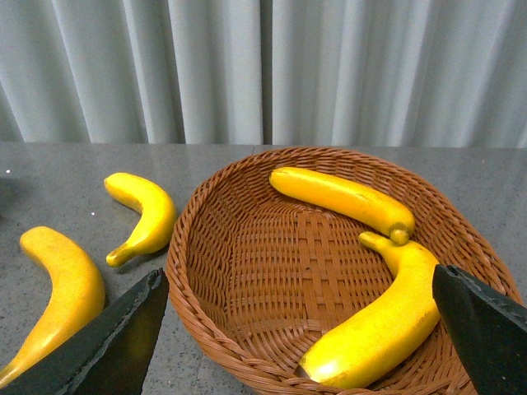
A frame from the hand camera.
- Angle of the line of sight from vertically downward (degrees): 60
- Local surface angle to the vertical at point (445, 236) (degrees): 21
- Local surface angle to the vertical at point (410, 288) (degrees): 83
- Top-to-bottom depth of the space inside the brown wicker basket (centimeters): 5.7
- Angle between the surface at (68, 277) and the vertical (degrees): 87
